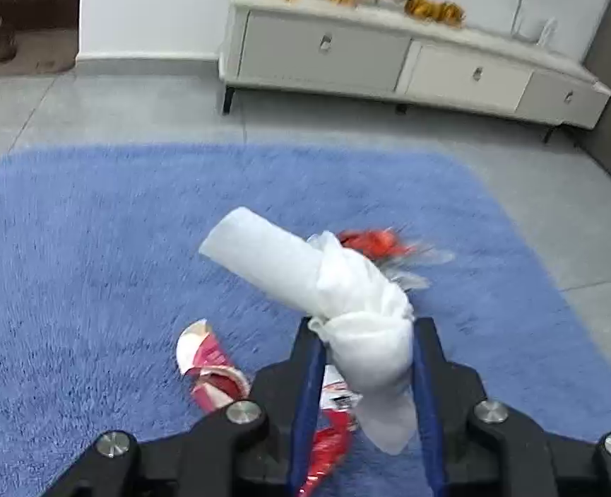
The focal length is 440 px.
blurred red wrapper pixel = [375, 244]
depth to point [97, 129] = 127.2 centimetres
